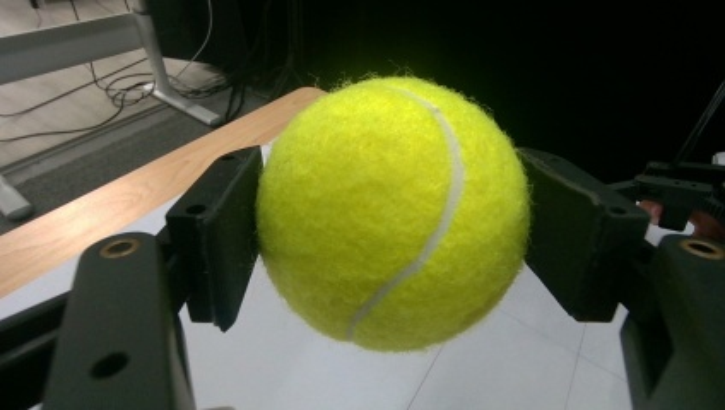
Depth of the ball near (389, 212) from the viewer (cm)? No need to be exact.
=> 7 cm
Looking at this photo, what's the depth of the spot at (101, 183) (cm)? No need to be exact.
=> 138 cm
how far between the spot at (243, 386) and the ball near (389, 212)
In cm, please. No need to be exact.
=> 24 cm
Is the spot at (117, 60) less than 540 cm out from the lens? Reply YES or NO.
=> YES
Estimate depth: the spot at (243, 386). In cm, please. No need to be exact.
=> 25 cm
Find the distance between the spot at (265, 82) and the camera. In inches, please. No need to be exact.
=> 73 in
